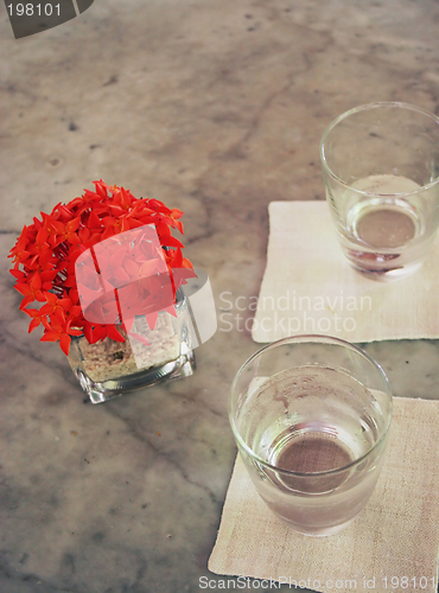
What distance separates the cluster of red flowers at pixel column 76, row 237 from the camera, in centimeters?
47.0

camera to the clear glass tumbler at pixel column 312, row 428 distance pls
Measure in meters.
0.505

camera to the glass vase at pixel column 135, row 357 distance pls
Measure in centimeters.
51.3

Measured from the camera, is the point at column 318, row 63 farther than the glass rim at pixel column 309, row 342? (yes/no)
yes

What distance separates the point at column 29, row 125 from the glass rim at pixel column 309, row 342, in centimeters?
34.2

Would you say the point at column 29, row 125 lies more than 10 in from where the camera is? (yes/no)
yes

